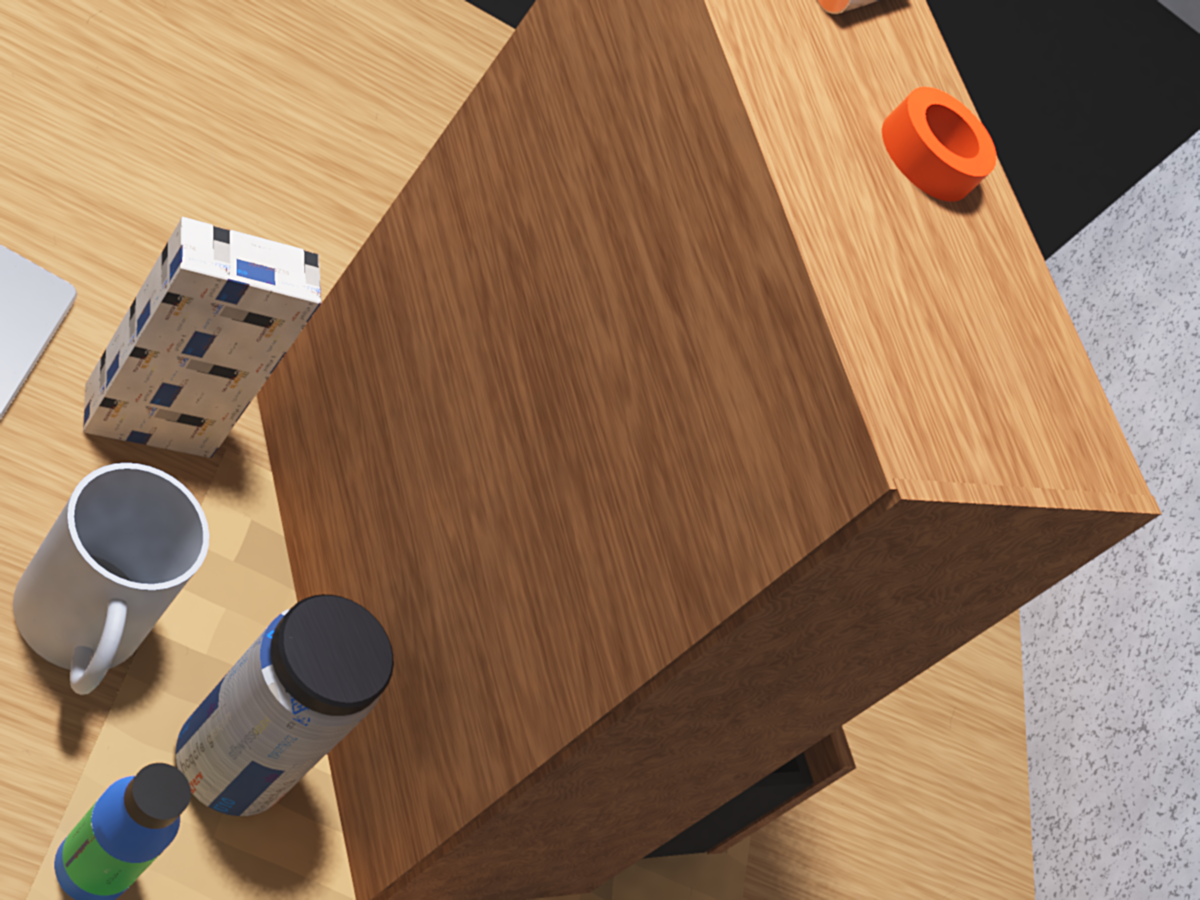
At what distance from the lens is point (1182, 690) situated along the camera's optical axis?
4.131 ft

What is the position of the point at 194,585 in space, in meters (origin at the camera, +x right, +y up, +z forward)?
(-0.247, -0.083, 1.060)

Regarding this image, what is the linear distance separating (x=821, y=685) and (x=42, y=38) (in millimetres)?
752

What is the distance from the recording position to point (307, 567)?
1084mm

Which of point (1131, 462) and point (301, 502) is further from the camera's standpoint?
point (301, 502)

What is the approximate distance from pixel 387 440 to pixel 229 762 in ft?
0.662

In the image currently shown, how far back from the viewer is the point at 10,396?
3.441 feet

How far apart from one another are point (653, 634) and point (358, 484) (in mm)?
305

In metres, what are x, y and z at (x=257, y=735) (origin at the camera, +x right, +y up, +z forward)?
(-0.181, -0.151, 0.920)

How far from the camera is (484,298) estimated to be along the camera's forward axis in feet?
3.039

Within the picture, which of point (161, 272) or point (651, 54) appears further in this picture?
point (161, 272)

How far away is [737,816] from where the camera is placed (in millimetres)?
1087

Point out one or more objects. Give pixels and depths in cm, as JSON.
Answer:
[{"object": "jar", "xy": [285, 704], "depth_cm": 89.5}]

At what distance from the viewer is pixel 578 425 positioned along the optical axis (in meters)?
0.846

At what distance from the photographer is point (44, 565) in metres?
0.947

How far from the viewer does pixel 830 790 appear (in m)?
1.251

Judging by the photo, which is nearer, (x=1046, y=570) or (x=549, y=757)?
(x=1046, y=570)

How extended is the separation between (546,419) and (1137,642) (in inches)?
25.63
